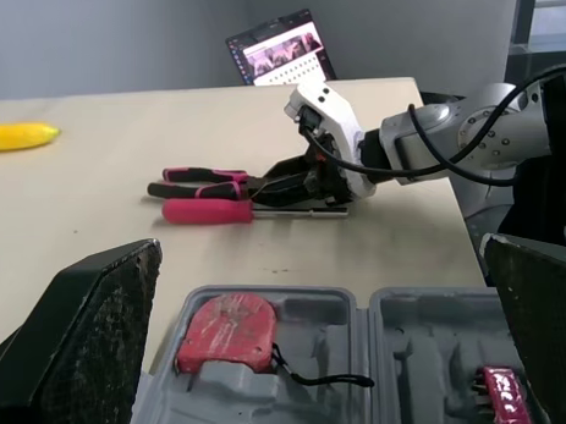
### what depth is pixel (279, 50) at
Report lengths in meters. No need to be exact.
1.02

### what depth is pixel (357, 136) at
Report lengths in meters. No need to be exact.
0.41

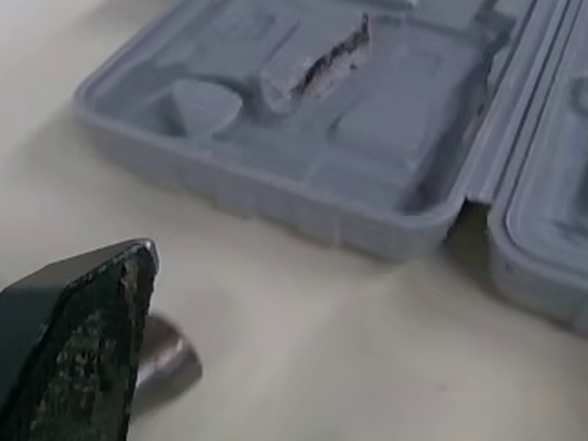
### what depth is pixel (468, 97) at
Report lengths in meters. No need to be exact.
0.23

### what depth is pixel (165, 141) at
Report lengths in meters. No need to be exact.
0.21

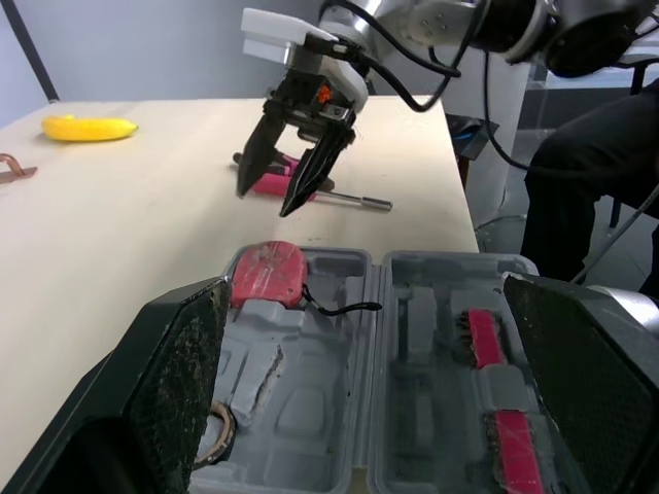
### what depth is pixel (367, 43) at
Report lengths in meters. No need to be exact.
0.31

### what depth is pixel (213, 309) at
Report lengths in meters. No need to be exact.
0.09

